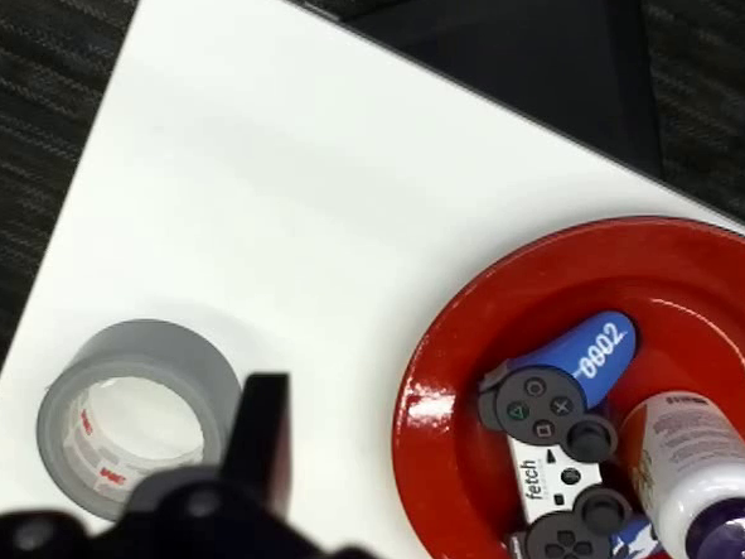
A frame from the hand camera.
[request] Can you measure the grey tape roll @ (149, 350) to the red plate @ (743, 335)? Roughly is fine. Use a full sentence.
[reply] The segment joining the grey tape roll @ (149, 350) and the red plate @ (743, 335) has a length of 0.33m.
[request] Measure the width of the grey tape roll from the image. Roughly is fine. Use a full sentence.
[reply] The physical width of the grey tape roll comes out to 0.11m.
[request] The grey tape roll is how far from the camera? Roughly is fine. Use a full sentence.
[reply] The camera is separated from the grey tape roll by 0.49m.
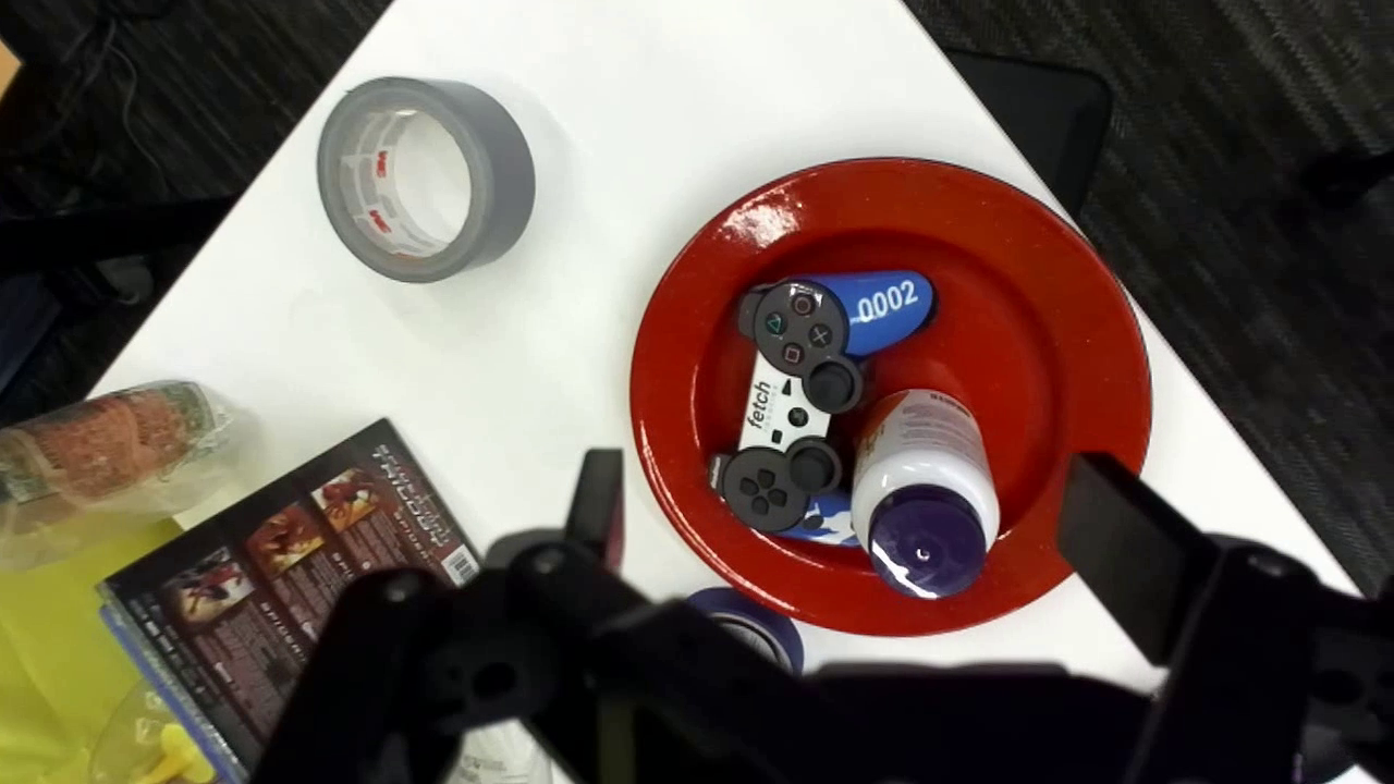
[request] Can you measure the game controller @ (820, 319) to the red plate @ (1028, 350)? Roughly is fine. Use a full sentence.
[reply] The segment joining the game controller @ (820, 319) and the red plate @ (1028, 350) has a length of 0.12m.
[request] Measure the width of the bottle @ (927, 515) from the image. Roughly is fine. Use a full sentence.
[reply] The physical width of the bottle @ (927, 515) comes out to 0.06m.
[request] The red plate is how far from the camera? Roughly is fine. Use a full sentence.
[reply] The camera is separated from the red plate by 0.41m.
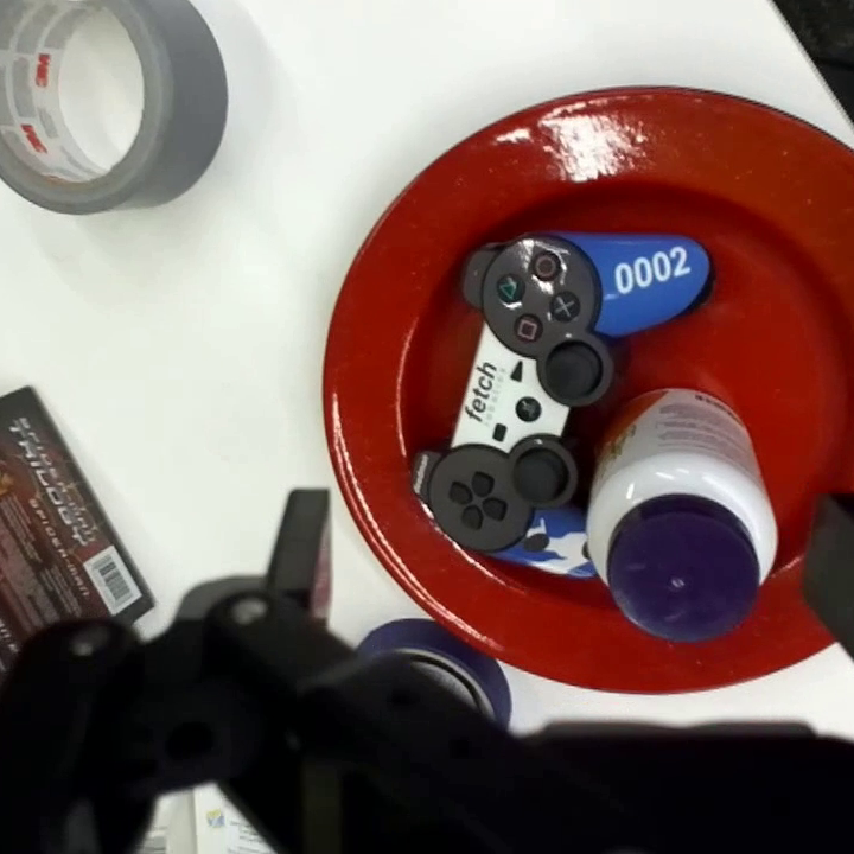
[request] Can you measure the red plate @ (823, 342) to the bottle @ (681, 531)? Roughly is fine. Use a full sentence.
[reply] The segment joining the red plate @ (823, 342) and the bottle @ (681, 531) has a length of 0.13m.
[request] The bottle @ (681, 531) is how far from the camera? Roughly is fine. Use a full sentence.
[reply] The camera is separated from the bottle @ (681, 531) by 0.28m.
